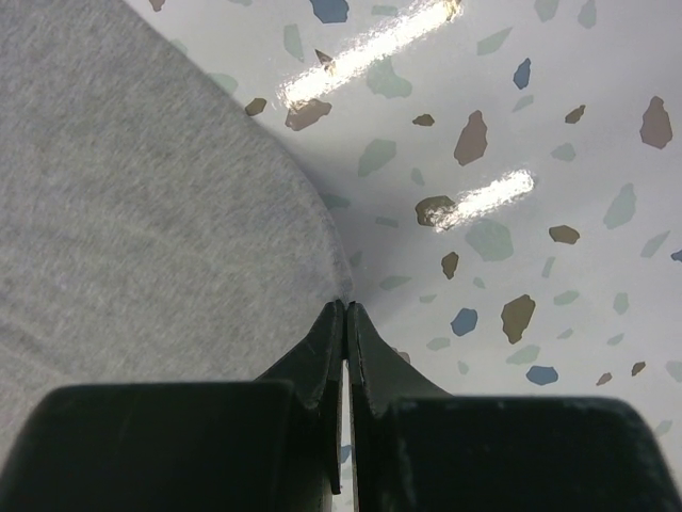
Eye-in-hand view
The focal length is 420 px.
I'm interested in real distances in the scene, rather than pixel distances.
Query: Distance between the spot at x=190, y=364 and the spot at x=287, y=200 please
Result: 112 mm.
Query: Using depth, how far is the spot at x=114, y=339 from the spot at x=567, y=364?
Result: 246 mm.
Query: Distance, the spot at x=19, y=351 to the spot at x=116, y=193?
Result: 124 mm.
Query: whether the spot at x=643, y=204 is farther from the viewer than the spot at x=567, y=364
(yes/no)
Result: No.
Query: Checking: how far is the spot at x=190, y=364 from my camera right now?
Result: 235 mm.
Query: Okay, how far behind the spot at x=287, y=200 does the spot at x=19, y=351 sit?
Result: 48 mm.
